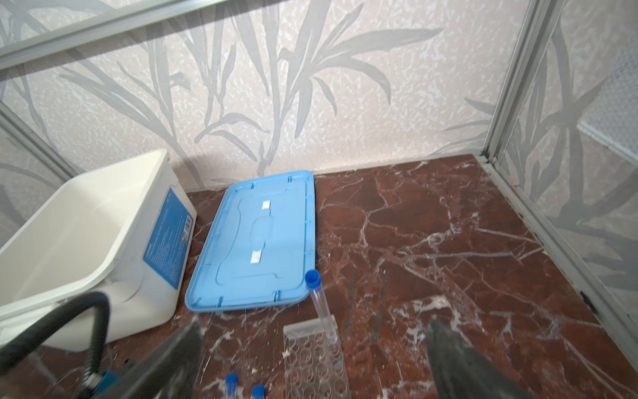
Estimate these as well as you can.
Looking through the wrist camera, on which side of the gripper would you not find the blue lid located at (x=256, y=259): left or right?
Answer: right
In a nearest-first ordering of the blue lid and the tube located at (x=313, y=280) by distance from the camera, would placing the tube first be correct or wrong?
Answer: correct
